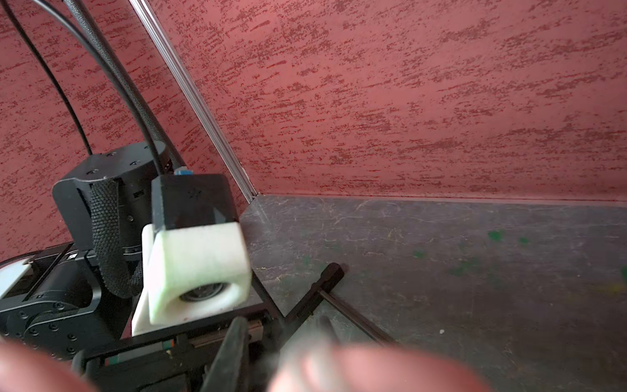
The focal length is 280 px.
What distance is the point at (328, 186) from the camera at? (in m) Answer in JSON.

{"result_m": 0.856}

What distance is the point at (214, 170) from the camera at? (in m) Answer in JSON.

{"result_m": 0.951}

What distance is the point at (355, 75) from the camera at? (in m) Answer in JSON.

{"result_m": 0.590}

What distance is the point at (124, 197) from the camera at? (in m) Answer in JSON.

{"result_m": 0.160}

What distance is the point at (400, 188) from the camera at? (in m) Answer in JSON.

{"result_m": 0.737}

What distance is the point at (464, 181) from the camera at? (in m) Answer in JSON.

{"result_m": 0.644}

